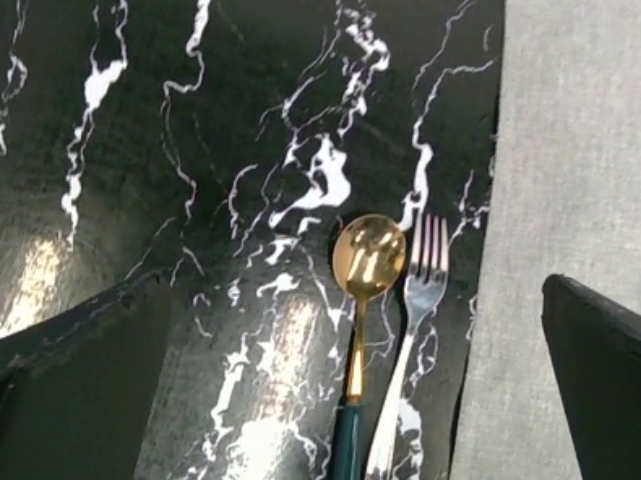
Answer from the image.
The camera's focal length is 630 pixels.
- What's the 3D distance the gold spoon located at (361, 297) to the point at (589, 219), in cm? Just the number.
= 16.3
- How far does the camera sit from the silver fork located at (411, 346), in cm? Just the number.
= 36.2
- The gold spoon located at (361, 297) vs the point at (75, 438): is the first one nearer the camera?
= no
